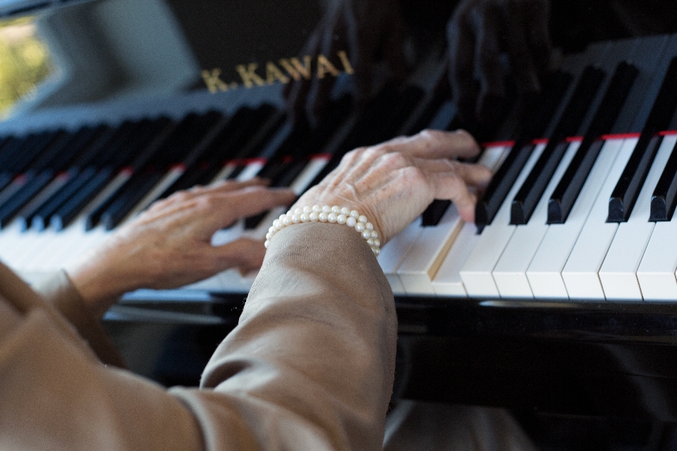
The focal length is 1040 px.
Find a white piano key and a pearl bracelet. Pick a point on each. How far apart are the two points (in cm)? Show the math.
White piano key: at (594, 237), depth ≈ 67.1 cm
Pearl bracelet: at (328, 218), depth ≈ 68.0 cm
Offset in the image plane ≈ 17.2 cm
Depth offset = 68.0 - 67.1 = 0.9 cm
Straight-line distance = √(offset in the image plane² + depth offset²) = √(17.2² + 0.9²) = 17.2 cm
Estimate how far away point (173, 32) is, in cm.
89.4
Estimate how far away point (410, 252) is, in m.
0.725
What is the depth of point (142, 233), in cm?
83.5
